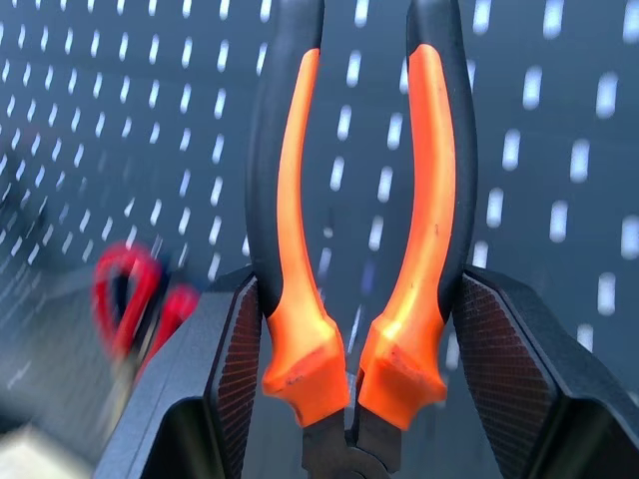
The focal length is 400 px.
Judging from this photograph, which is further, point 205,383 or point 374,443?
point 374,443

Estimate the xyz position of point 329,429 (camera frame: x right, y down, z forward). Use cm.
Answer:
(0.3, 4.1, 8.5)

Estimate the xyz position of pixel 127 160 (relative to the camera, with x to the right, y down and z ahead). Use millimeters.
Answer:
(-92, -39, 192)

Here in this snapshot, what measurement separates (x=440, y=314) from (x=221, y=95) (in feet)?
0.434

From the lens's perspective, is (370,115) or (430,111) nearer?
(430,111)

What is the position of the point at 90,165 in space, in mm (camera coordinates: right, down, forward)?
(-117, -39, 203)

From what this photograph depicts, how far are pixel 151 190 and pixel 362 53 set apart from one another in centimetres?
11.5

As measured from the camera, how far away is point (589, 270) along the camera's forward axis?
13.0cm

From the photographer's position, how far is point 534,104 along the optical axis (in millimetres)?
132

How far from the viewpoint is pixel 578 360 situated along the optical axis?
63 mm

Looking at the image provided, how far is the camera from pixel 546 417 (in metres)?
0.061

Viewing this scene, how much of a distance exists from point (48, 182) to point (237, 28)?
14.1cm

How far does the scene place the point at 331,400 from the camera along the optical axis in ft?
0.274

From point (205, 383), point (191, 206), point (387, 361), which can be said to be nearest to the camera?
point (205, 383)

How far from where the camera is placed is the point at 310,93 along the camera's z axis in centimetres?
8.6

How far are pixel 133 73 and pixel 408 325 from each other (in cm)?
17.8

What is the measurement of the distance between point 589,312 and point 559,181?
0.045 m

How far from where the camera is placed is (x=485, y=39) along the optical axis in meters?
0.136

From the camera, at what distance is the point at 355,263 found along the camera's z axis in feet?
0.510

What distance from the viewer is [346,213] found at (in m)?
0.155

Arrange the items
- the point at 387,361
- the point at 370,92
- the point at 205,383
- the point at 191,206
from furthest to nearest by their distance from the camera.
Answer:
the point at 191,206 → the point at 370,92 → the point at 387,361 → the point at 205,383

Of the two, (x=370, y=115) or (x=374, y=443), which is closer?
(x=374, y=443)

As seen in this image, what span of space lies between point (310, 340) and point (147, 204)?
5.49 inches
